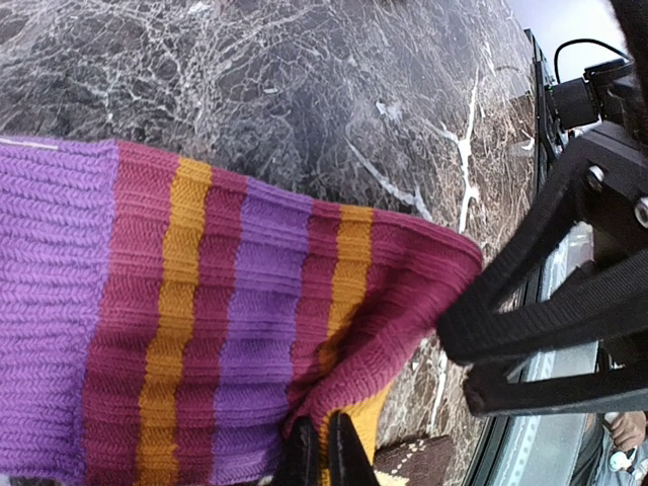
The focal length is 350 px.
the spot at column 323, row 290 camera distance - 4.0 in
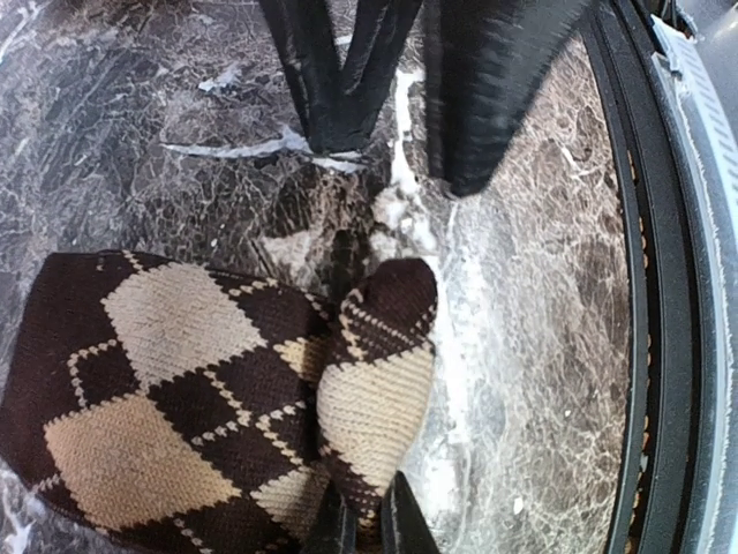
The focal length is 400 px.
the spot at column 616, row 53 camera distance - 6.9 in
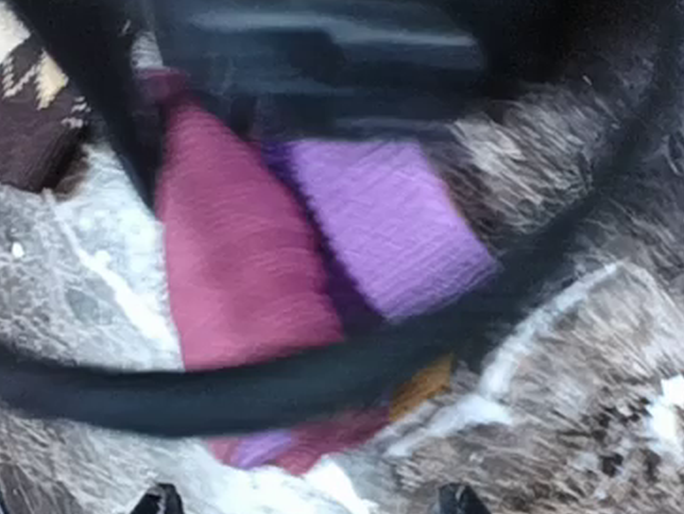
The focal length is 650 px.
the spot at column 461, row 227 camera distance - 5.2 in
